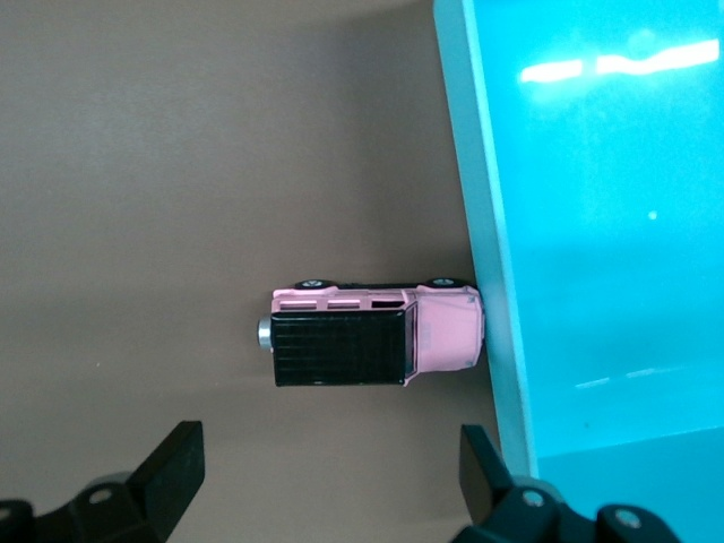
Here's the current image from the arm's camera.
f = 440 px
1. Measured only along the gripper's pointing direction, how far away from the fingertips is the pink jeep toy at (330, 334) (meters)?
0.073
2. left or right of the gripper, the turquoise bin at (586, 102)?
right
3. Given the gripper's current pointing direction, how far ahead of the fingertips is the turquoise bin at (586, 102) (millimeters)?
107
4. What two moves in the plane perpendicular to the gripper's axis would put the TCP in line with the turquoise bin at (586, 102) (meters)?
0.142 right, then 0.149 up
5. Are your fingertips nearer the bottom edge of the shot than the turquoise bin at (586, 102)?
yes
